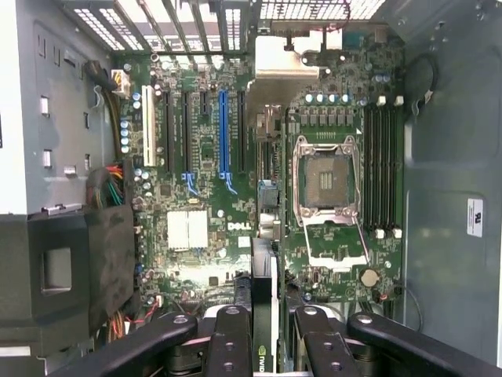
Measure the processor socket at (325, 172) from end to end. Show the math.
Real span ≈ 8.6 cm
Opposite edges: (325, 144), (327, 221)
Span in pixels = √((327 - 325)² + (221 - 144)²) = 77 px
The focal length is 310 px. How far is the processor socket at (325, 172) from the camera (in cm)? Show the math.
Depth = focal length · real span / span in pixels = 310 · 8.6 / 77 = 34.6 cm
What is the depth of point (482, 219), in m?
0.238
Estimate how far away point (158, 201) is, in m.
0.348
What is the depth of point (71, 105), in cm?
26.0
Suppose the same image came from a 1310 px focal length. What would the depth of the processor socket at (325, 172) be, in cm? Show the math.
Depth = focal length · real span / span in pixels = 1310 · 8.6 / 77 = 146.3 cm
